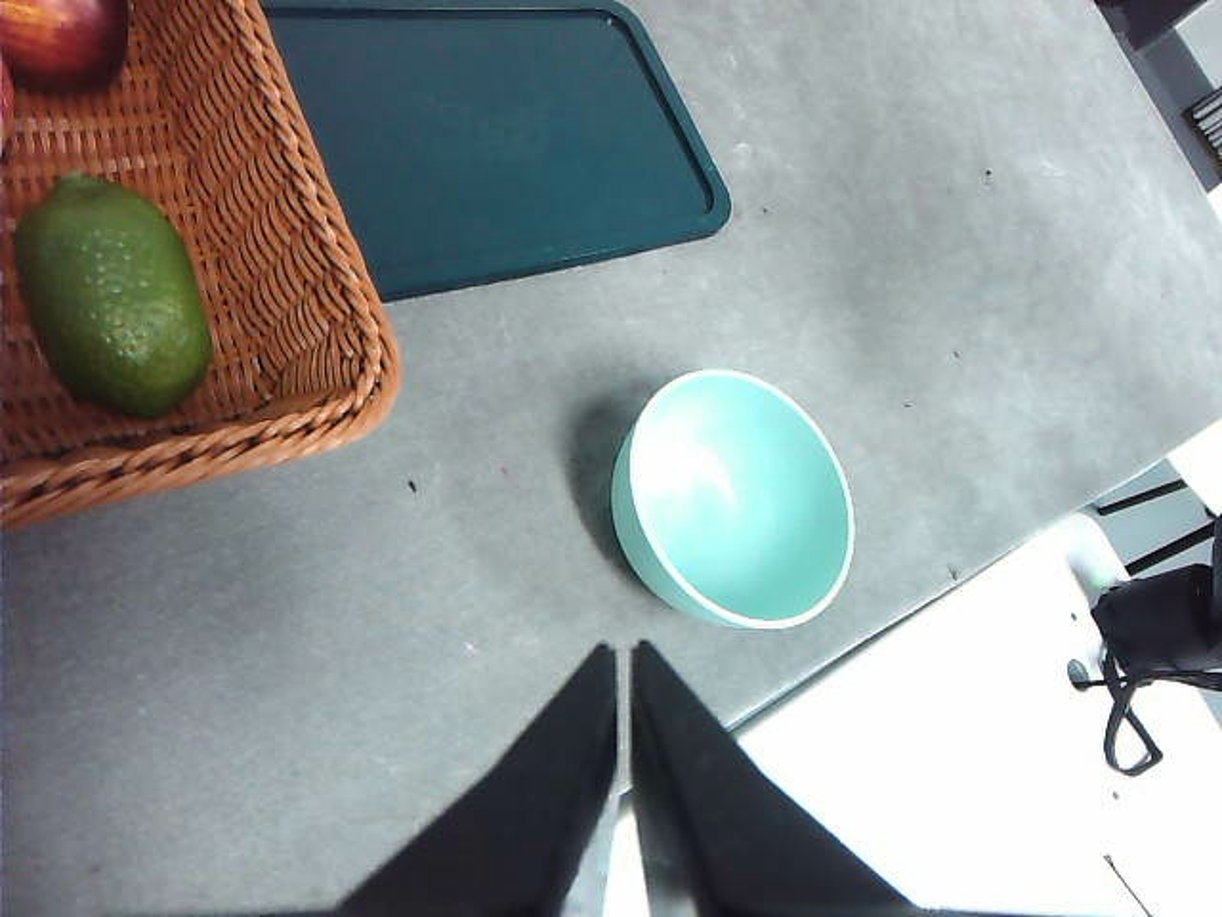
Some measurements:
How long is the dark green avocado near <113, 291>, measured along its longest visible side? 3.4in
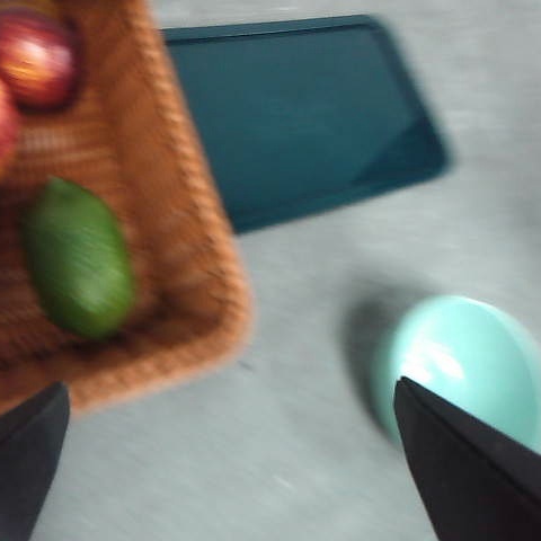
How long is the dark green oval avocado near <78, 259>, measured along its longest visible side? 3.5in
